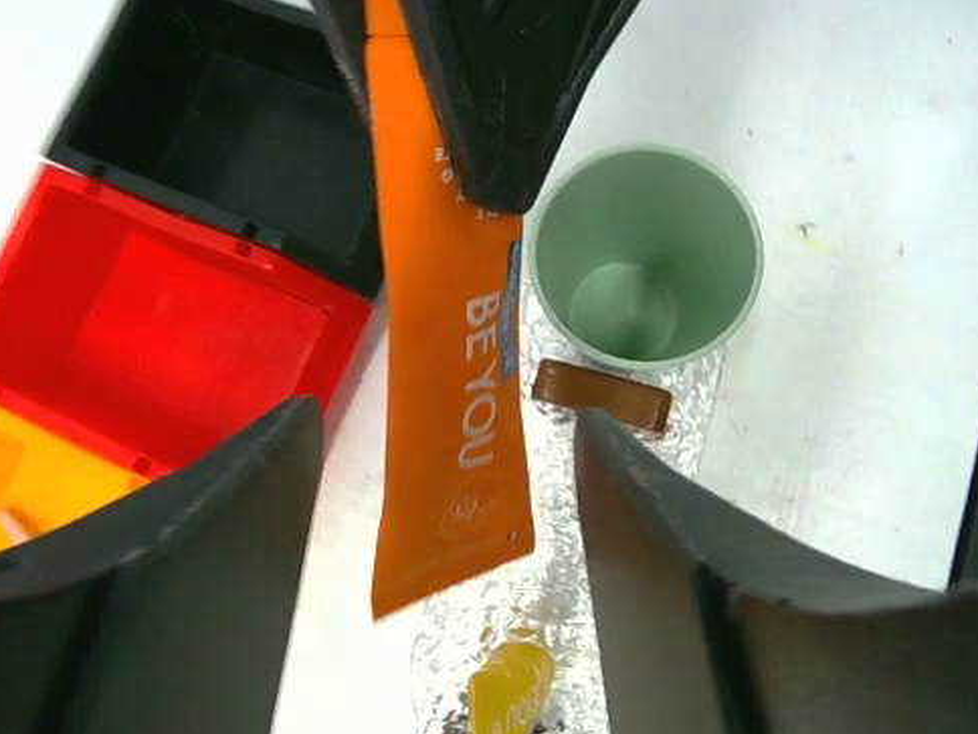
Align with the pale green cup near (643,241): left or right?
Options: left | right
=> right
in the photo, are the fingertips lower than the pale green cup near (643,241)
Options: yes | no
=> yes
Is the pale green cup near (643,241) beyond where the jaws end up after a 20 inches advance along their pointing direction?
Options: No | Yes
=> No
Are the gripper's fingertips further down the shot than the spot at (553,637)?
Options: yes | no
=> no
